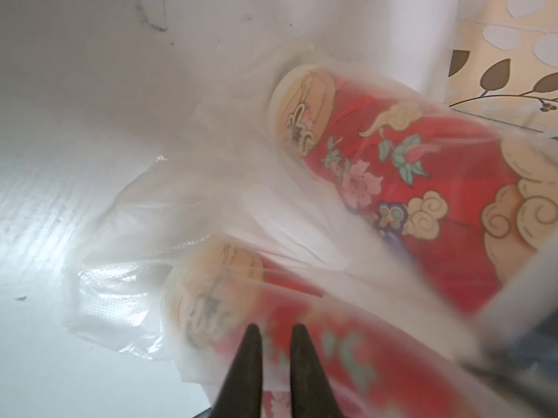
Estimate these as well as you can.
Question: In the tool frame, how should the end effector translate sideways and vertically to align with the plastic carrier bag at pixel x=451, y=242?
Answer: The gripper should go 65mm to the right and 26mm up.

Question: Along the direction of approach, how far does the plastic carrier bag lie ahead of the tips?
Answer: Approximately 17mm.

